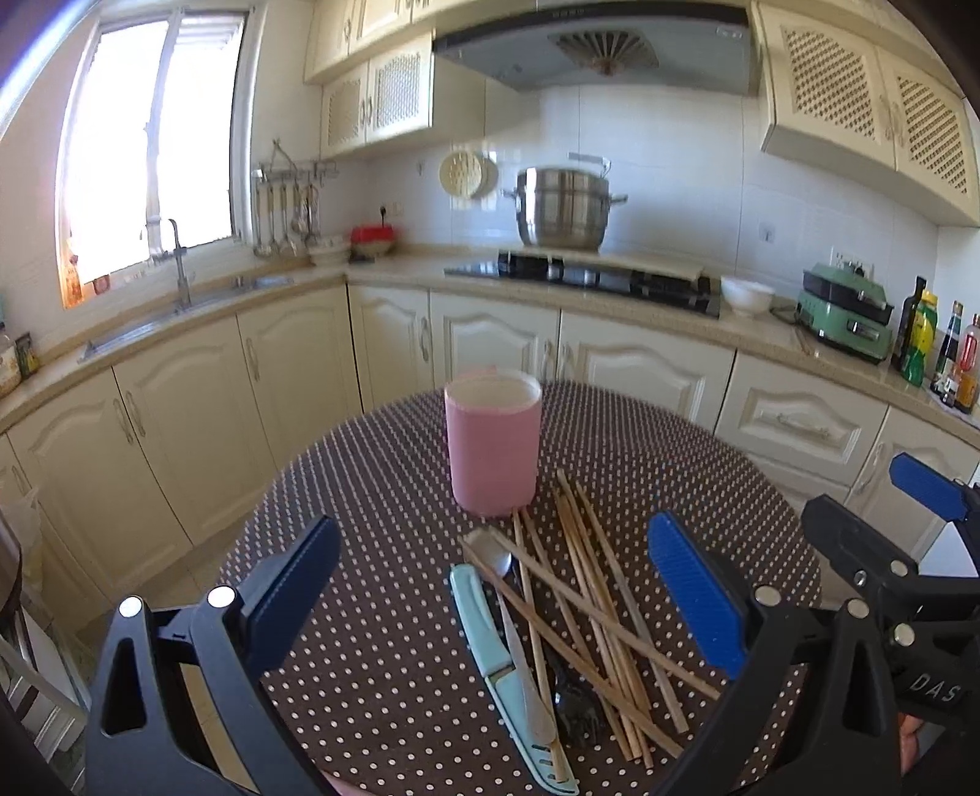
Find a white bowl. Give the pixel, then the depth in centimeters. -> column 746, row 294, 71.2 cm
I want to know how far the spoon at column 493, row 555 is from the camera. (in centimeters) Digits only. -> 28.0
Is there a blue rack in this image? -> nope
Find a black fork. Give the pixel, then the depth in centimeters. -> column 576, row 705, 17.3 cm
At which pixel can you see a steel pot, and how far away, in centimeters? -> column 564, row 206, 92.0 cm
